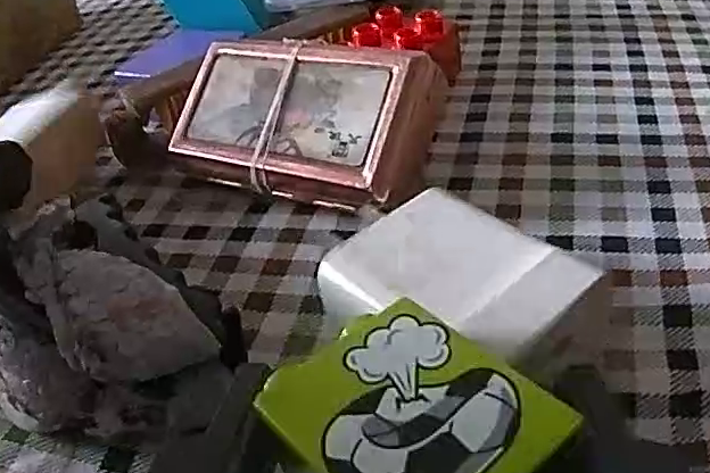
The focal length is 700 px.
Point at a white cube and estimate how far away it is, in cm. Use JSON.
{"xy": [463, 282], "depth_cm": 12.8}
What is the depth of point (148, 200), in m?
0.198
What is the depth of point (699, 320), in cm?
13.9
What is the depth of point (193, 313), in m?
0.122
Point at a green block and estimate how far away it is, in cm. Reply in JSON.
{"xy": [418, 441], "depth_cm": 8.9}
